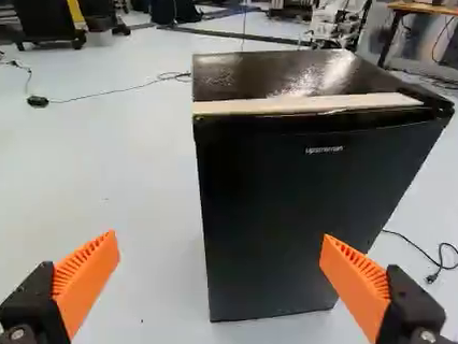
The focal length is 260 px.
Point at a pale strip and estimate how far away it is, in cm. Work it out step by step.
Pixel: (308, 104)
Edges: (192, 110), (411, 98)
Size in pixels = √((411 − 192)² + (110 − 98)²) = 219 px
Actual size ≈ 42.2 cm
Depth = focal length × actual size / size in pixels = 260 × 42.2 / 219 = 50.1 cm
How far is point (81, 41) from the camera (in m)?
3.706
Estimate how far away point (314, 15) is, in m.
2.660
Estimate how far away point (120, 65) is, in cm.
317.6
